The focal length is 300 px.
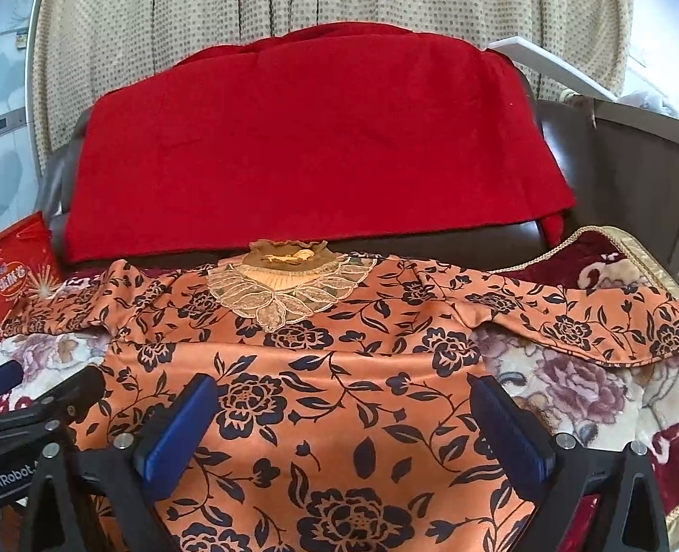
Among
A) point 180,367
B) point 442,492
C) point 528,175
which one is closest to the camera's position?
point 442,492

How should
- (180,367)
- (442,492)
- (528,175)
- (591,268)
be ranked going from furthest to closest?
(528,175)
(591,268)
(180,367)
(442,492)

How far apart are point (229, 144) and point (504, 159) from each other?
1.848 ft

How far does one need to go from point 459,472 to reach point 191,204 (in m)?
0.633

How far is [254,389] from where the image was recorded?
0.273 metres

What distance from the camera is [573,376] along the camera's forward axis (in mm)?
277

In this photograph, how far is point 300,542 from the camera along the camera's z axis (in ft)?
0.528

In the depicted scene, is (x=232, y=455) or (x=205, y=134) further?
(x=205, y=134)

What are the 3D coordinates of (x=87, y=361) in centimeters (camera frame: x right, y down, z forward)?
(-37.2, 12.2, 32.0)

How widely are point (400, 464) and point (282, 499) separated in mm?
102

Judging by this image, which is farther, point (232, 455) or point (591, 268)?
point (591, 268)

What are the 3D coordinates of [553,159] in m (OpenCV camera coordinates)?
(0.470, -0.261, 0.515)

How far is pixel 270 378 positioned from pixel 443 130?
536 mm

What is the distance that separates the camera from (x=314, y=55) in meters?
0.562

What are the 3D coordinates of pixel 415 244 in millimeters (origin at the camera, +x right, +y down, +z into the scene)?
(134, -56, 527)

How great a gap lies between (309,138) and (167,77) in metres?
0.494

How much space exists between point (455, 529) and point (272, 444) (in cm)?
17.1

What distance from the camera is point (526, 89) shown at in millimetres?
534

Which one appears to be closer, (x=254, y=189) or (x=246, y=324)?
(x=246, y=324)

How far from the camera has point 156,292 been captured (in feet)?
1.457

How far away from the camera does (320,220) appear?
0.545m

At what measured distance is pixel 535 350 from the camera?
322 millimetres

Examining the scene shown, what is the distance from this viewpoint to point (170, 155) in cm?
58.0
